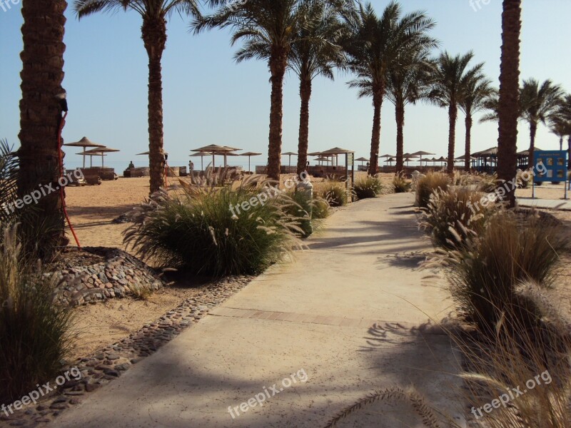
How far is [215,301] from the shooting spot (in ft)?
17.3

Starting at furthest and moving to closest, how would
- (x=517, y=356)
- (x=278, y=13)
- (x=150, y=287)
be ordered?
(x=278, y=13), (x=150, y=287), (x=517, y=356)

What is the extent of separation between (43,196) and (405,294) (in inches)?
167

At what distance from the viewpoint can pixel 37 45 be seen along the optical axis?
5.88m

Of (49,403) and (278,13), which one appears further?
(278,13)

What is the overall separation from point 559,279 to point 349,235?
532cm

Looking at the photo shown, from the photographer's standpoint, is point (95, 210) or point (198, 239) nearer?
point (198, 239)

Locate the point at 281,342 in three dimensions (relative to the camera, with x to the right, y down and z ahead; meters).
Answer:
(-0.03, 1.05, 3.99)

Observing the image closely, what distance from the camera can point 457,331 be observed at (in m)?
4.17

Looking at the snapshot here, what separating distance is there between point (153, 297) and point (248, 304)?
3.94 ft

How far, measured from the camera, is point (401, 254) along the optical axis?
7820mm

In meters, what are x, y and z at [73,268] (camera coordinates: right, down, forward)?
(-2.24, 0.58, 5.21)

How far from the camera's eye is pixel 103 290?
518 cm

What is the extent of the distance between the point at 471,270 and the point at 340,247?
14.0ft

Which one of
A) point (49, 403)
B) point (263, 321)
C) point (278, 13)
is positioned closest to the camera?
point (49, 403)

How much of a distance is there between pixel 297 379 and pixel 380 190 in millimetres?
19783

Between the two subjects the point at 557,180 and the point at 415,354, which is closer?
the point at 415,354

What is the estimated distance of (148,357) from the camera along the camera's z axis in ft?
12.2

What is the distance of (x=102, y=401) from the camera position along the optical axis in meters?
3.02

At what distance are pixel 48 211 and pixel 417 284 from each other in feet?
14.6

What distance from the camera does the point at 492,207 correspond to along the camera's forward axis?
7250mm

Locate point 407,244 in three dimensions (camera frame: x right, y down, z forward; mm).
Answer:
(2160, 538, 8727)

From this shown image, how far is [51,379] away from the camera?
3.26 meters
